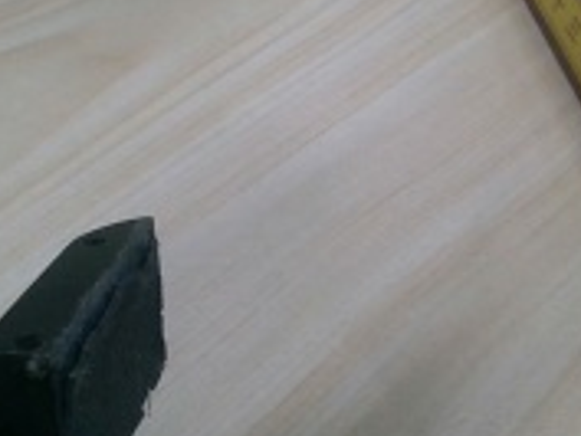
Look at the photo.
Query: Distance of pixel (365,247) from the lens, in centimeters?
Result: 17.1 centimeters
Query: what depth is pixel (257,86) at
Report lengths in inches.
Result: 7.6 inches
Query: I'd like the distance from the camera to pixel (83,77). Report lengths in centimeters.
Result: 18.9 centimeters
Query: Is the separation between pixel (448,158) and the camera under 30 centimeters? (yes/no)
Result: yes
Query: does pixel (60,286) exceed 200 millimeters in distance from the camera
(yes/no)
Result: no
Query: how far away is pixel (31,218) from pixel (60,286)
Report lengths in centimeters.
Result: 9.1 centimeters
